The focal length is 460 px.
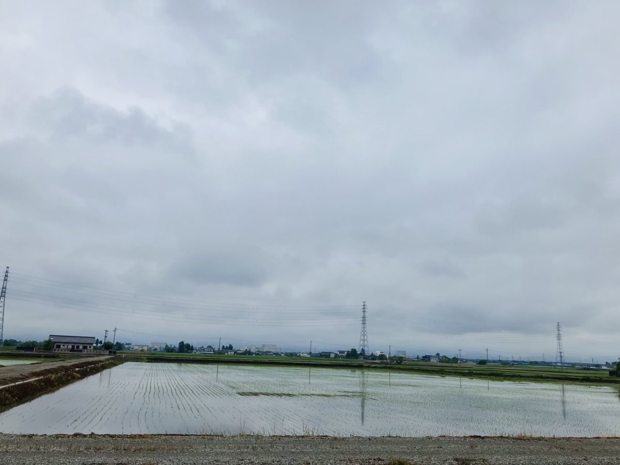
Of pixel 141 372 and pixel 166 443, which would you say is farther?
pixel 141 372

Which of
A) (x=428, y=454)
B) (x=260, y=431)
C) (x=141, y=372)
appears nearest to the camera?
(x=428, y=454)

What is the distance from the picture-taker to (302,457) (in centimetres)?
1405

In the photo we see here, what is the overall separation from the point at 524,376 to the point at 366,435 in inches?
2742

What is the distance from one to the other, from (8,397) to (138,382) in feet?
55.9

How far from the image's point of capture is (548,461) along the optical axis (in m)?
14.9

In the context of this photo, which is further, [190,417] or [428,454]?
[190,417]

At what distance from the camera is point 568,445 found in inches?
698

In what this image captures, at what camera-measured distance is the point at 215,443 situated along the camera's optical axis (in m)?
15.6

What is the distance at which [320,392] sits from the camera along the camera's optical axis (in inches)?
1480

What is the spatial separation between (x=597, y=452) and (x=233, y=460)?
42.9 ft

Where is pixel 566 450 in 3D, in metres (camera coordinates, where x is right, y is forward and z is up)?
(9.31, 16.72, -7.94)

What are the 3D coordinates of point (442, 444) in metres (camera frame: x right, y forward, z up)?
(4.84, 16.88, -7.78)

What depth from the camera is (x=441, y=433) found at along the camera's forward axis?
20797 millimetres

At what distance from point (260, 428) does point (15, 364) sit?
42640 mm

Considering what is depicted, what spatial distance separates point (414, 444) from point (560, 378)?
69.2 m

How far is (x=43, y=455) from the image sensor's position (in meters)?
12.8

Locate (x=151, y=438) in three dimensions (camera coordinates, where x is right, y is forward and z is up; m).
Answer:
(-5.47, 15.84, -7.09)

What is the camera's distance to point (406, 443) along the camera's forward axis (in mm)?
16953

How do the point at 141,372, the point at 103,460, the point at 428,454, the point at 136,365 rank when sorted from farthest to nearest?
the point at 136,365 → the point at 141,372 → the point at 428,454 → the point at 103,460

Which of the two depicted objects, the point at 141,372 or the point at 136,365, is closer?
the point at 141,372

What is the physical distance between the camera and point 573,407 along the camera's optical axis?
34.5m

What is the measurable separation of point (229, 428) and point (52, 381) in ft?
70.7
